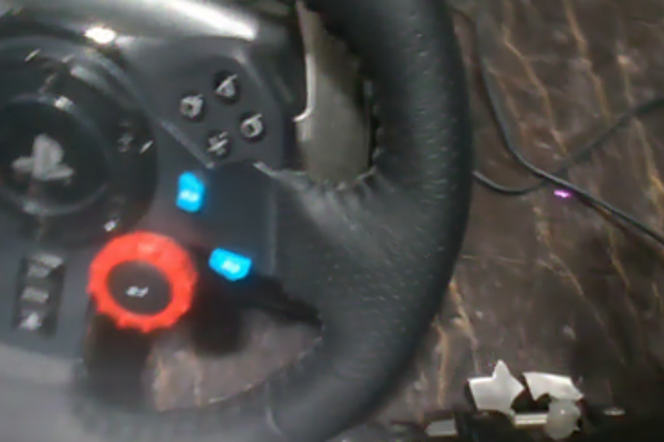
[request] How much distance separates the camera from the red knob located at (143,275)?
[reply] around 28 centimeters
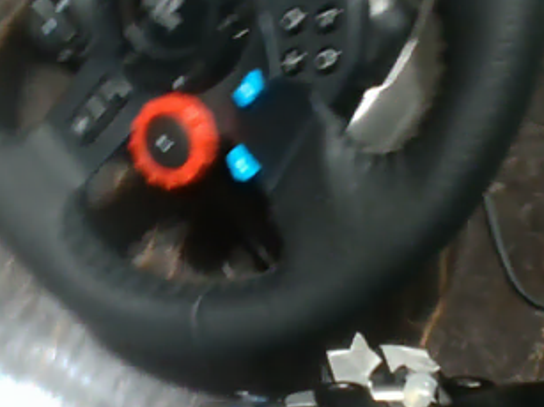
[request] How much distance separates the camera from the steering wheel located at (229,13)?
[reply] around 30 centimeters
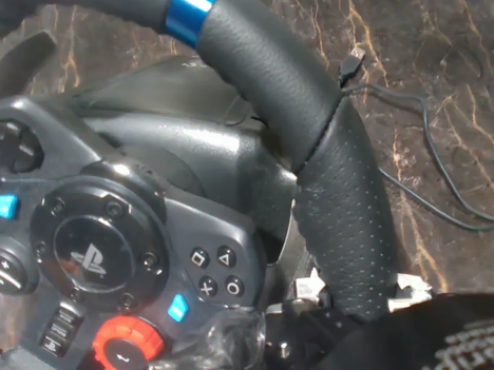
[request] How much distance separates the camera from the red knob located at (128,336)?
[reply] around 22 centimeters
